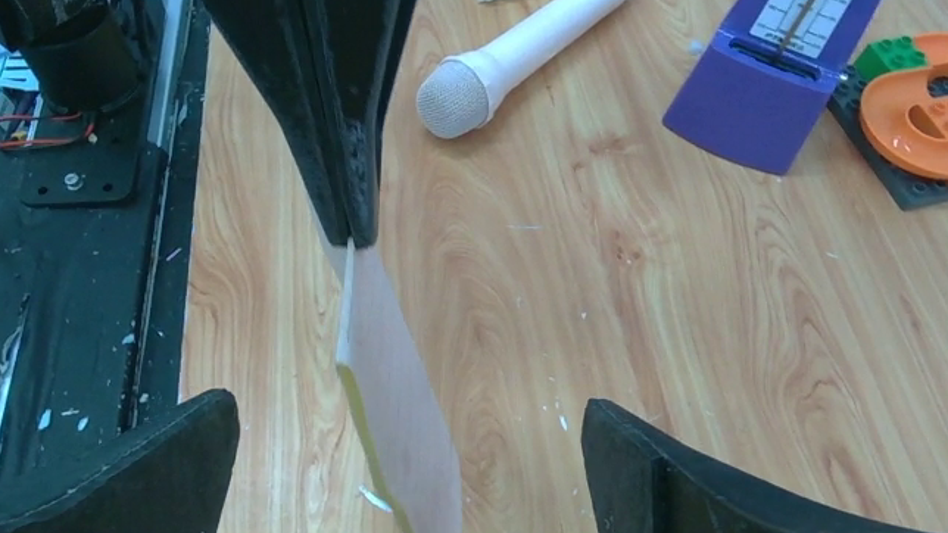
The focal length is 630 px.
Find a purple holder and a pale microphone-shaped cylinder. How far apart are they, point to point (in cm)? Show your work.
Purple holder: pixel (744, 112), depth ≈ 41.1 cm
Pale microphone-shaped cylinder: pixel (462, 93), depth ≈ 40.5 cm
Gap in the image plane ≈ 18.5 cm
Depth gap = 41.1 - 40.5 = 0.6 cm
Straight-line distance = √(gap in the image plane² + depth gap²) = √(18.5² + 0.6²) = 18.5 cm
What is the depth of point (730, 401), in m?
0.36
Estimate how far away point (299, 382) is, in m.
0.35
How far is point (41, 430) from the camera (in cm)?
33.6
